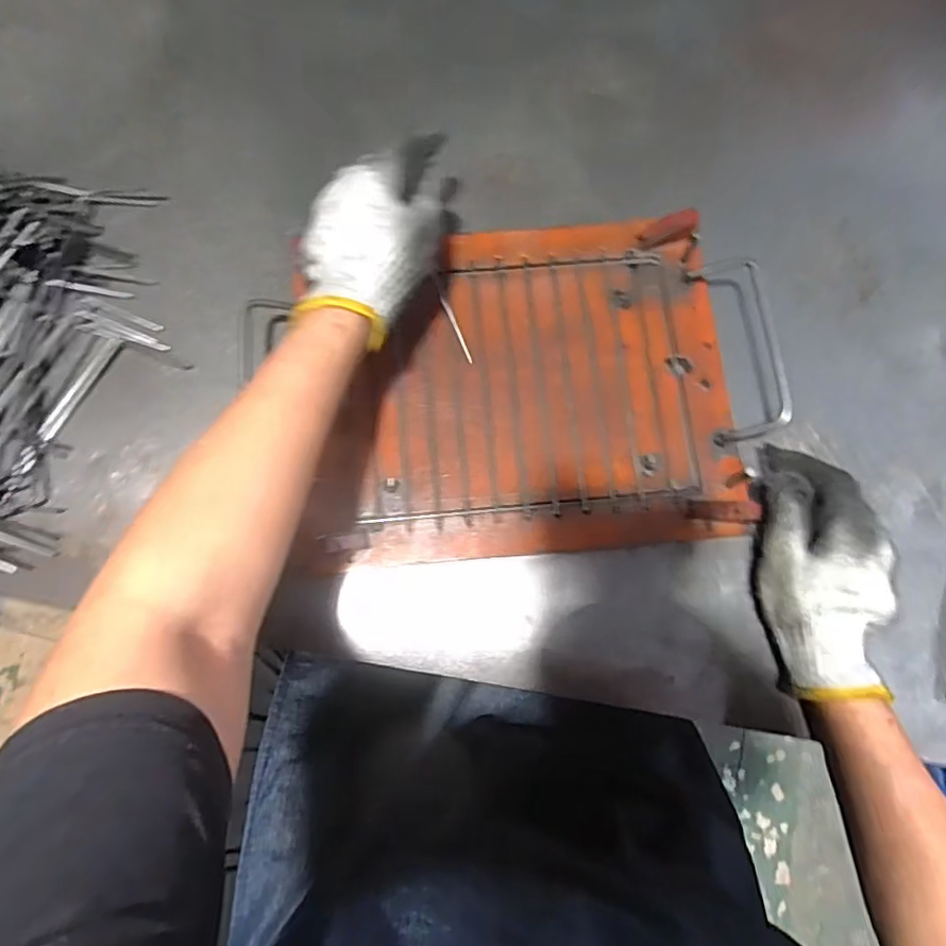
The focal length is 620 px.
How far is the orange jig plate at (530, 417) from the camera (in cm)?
44.2
